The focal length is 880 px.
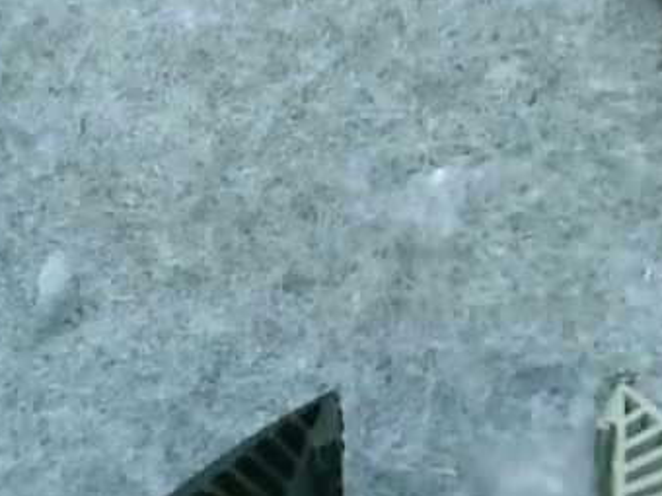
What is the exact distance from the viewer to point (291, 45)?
145 mm

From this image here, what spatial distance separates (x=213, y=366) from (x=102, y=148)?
0.041 metres

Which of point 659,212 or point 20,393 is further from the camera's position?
point 20,393

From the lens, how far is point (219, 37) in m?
0.148

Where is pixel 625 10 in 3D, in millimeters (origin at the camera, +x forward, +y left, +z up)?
(134, -45, 36)

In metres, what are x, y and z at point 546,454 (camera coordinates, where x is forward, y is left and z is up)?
(0.129, -0.032, -0.031)

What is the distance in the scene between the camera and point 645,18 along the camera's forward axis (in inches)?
5.24

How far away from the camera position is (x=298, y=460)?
0.114 m

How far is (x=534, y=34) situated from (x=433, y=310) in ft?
0.149

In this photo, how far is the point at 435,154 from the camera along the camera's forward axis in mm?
138

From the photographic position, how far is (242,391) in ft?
0.462

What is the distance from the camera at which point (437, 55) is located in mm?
140

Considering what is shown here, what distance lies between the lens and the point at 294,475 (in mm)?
110

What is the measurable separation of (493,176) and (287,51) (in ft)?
0.130

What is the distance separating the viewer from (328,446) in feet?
0.387

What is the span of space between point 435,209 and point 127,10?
6.2 centimetres

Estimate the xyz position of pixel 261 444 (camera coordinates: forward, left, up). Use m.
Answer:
(0.115, 0.009, -0.026)
